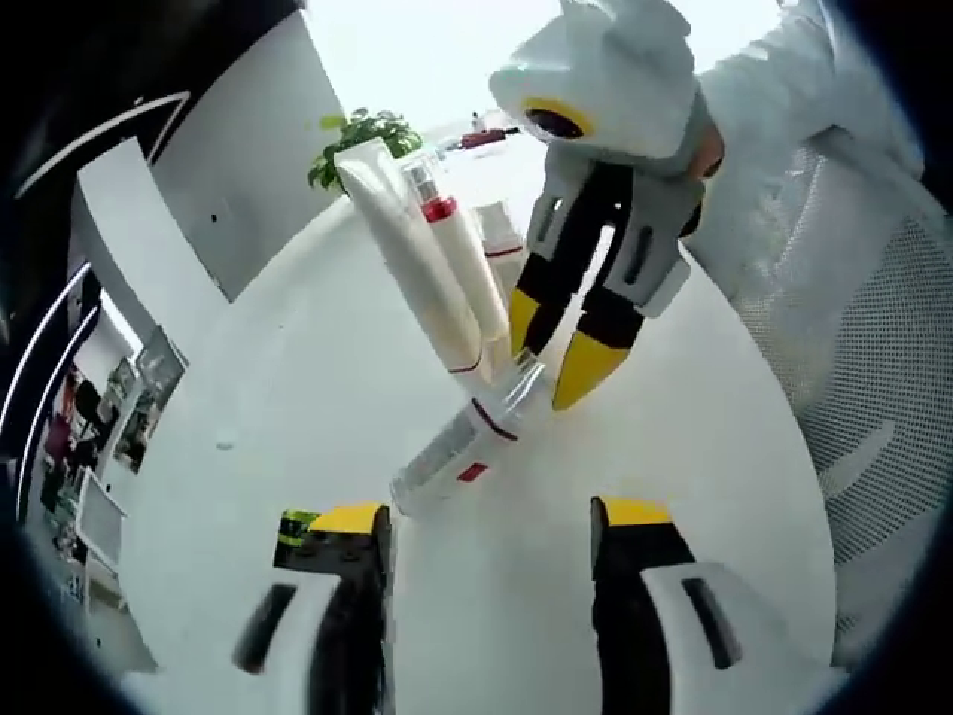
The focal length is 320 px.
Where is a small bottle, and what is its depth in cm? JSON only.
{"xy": [462, 453], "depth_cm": 16.1}
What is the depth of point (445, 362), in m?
0.214
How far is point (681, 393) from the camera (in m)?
0.182
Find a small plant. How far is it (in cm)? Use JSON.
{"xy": [365, 125], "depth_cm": 73.0}
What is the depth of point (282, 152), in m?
1.844
